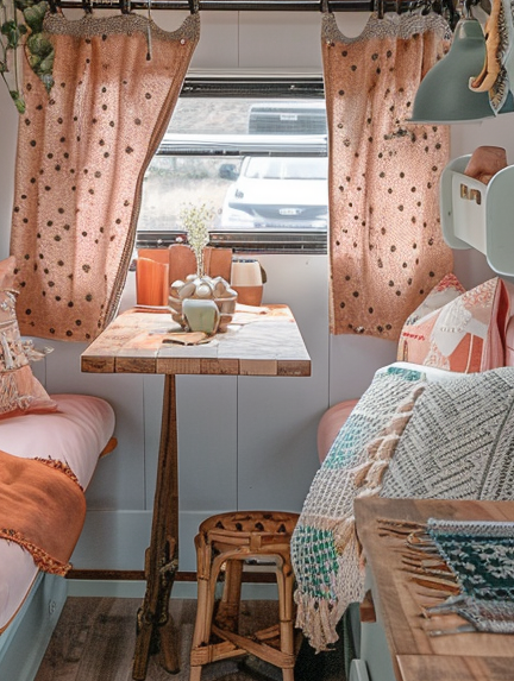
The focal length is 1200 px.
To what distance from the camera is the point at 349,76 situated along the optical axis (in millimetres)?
4255

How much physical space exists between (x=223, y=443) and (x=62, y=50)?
153cm

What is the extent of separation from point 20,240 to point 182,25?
951 millimetres

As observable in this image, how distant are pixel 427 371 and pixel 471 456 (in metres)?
0.44

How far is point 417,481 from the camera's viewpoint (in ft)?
8.86

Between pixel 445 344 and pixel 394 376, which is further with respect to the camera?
pixel 445 344

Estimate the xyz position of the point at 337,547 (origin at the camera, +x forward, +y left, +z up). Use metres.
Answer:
(2.95, -0.20, -0.51)

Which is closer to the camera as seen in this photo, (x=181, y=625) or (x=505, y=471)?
(x=505, y=471)

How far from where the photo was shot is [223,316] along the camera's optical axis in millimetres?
3784

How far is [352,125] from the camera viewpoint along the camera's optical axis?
430 centimetres

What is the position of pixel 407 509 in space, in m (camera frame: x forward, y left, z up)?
(1.67, -0.21, -0.24)

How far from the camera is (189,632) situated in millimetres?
3986

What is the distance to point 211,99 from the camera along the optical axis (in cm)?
437

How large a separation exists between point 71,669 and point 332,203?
1.85m

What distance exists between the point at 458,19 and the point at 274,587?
212 cm

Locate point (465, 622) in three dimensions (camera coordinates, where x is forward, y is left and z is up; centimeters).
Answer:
(128, -22, -30)

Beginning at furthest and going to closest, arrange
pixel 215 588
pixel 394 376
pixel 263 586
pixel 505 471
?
pixel 263 586
pixel 215 588
pixel 394 376
pixel 505 471

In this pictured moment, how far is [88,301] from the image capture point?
432cm

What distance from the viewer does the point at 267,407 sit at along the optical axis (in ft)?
14.7

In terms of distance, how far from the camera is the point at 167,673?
3710 mm

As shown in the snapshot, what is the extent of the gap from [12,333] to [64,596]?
0.99 meters

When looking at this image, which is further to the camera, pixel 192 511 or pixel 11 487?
pixel 192 511

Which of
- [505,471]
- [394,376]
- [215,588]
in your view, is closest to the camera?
[505,471]
